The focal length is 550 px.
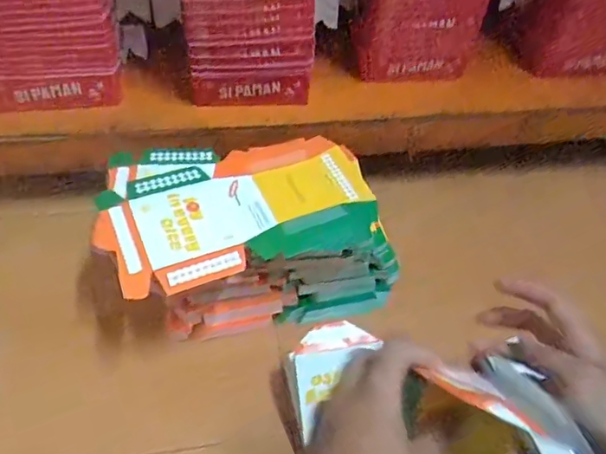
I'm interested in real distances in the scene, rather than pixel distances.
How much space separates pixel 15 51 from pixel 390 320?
0.761 m

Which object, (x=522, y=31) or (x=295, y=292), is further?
(x=522, y=31)

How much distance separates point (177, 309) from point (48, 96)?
36.6cm

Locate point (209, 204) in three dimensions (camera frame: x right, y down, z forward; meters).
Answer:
(-0.118, -0.029, 0.690)

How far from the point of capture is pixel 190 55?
0.806 m

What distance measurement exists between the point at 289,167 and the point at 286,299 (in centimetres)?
18.5

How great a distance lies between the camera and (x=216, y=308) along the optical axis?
759 mm

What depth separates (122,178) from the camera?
0.704m

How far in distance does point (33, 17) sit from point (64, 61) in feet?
0.238

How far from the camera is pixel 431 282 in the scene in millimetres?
941

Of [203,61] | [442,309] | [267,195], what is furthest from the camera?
[442,309]

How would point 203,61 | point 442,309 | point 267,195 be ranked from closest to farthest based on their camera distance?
point 267,195 < point 203,61 < point 442,309

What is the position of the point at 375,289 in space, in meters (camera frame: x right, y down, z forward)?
(0.106, 0.092, 0.806)

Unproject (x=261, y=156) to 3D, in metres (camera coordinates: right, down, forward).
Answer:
(-0.057, -0.098, 0.767)

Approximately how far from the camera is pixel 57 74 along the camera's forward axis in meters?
0.788

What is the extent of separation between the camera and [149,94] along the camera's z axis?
93.2 cm

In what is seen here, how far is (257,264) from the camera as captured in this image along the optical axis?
68.8cm

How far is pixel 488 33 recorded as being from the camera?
3.492 ft

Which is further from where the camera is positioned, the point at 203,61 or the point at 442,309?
the point at 442,309

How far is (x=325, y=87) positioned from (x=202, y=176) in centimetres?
35.6

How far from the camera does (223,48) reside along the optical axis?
2.628 feet

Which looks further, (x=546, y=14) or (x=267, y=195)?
(x=546, y=14)

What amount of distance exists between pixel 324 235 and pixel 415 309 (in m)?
0.385
